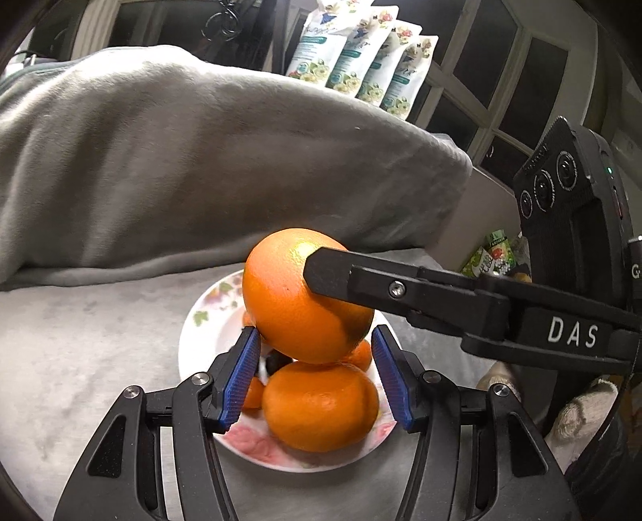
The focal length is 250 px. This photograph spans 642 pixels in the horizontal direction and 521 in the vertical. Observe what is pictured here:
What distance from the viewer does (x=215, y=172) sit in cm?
18.0

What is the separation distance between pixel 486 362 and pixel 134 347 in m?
0.393

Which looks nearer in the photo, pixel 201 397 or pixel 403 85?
pixel 201 397

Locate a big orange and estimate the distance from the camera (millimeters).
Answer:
(321, 405), 112 millimeters

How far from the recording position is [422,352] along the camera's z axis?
0.802ft

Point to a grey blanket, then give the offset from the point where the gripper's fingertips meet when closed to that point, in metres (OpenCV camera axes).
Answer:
(200, 160), offset (-0.090, -0.117, 0.035)

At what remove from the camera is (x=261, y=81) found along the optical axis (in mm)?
152

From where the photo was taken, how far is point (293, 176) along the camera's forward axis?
8.81 inches

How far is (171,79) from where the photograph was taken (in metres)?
0.115

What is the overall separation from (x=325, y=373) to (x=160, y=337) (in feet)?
0.455

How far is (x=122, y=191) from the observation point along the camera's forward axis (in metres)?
0.150

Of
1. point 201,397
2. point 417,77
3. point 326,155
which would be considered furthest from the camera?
point 417,77

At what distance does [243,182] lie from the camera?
0.662ft

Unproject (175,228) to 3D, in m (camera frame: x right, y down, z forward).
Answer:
(-0.130, -0.035, 0.200)

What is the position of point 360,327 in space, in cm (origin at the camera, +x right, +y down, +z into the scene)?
(2.0, 2.8, 10.9)

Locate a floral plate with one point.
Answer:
(208, 321)

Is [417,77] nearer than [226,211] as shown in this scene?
No

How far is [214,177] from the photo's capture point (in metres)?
0.183

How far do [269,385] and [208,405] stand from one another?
0.241 feet

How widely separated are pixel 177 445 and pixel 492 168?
214.9 centimetres
